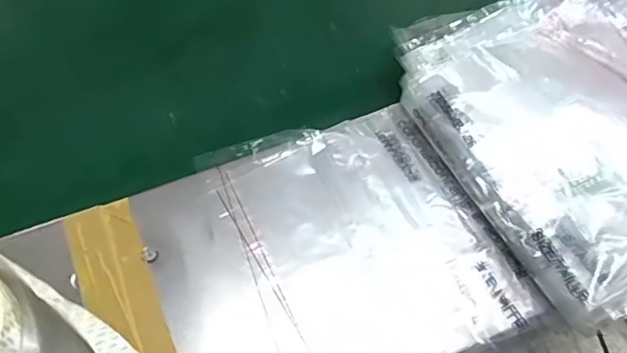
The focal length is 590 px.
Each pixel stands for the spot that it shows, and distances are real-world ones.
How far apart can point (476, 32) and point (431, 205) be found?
0.212 metres

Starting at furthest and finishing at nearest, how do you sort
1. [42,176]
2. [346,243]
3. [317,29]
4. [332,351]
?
[317,29] > [42,176] > [346,243] > [332,351]

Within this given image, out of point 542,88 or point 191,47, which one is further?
point 191,47

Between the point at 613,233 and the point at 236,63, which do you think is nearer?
the point at 613,233

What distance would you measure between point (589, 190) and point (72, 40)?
1.898ft

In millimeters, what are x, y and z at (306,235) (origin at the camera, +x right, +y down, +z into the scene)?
(-7, 53, 530)

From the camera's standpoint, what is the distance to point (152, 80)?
0.672 m

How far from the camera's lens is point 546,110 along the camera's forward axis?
0.551 meters

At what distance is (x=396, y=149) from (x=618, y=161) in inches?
7.55

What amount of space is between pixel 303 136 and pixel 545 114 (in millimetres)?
224

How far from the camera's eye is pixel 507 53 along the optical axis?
59.5cm

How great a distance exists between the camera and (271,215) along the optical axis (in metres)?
0.537

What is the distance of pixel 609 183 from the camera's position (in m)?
0.513

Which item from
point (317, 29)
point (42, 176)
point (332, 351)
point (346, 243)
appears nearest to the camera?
point (332, 351)

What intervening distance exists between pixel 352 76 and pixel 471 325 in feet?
0.934

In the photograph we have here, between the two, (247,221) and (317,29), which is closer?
(247,221)

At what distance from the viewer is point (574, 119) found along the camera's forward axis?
545mm

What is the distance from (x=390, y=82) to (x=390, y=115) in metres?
0.037

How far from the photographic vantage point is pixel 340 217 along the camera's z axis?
53.8 cm

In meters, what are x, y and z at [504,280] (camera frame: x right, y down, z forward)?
(0.165, 0.091, 0.518)

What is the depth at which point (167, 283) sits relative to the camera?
499mm

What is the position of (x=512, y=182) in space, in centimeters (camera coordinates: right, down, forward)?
(17.4, 0.6, 52.3)

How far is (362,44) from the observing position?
65.1 centimetres
